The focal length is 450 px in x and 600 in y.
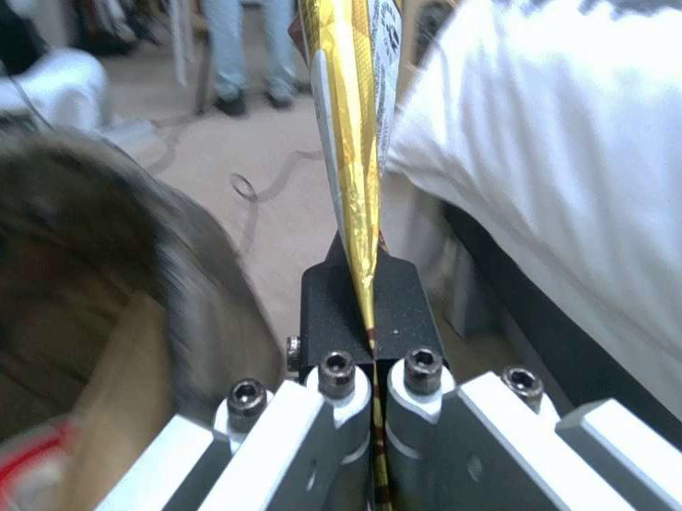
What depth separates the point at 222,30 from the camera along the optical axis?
1.84m

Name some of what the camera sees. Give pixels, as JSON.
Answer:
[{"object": "golden-yellow wrapper", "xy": [353, 96]}, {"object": "bin", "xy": [55, 281]}]

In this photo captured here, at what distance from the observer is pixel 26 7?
4.693 feet

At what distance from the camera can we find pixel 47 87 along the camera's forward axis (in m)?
1.53

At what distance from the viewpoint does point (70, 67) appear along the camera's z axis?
62.83 inches
